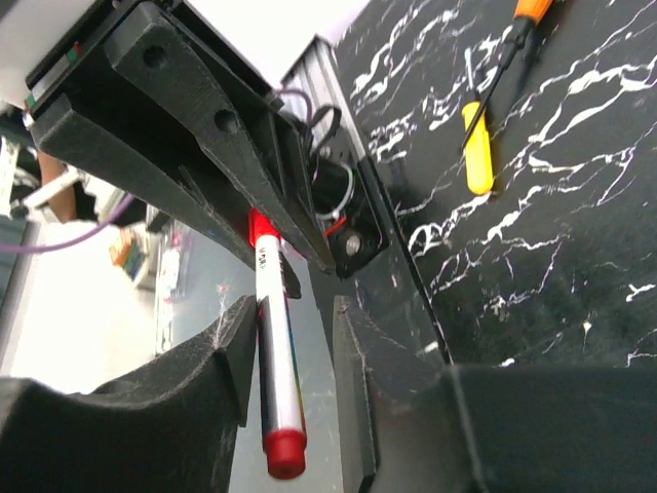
the small red cap at (284, 442) distance (gripper tips): 6 centimeters.
